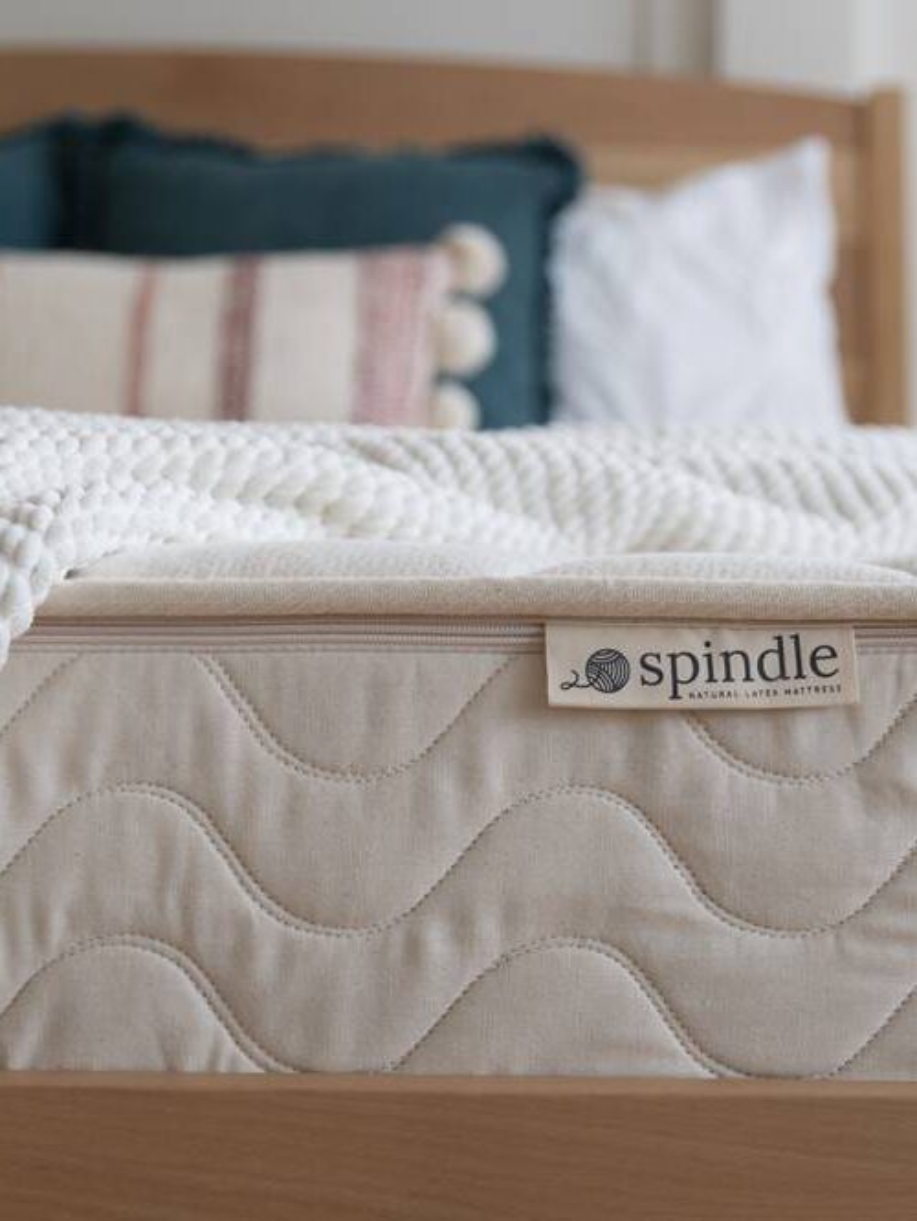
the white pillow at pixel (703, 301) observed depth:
252.0 centimetres.
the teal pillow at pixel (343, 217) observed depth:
243.8 centimetres.
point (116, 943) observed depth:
135.9 centimetres.
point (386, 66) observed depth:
271.2 centimetres.
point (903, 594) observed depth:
135.6 centimetres.
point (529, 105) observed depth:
272.4 centimetres.
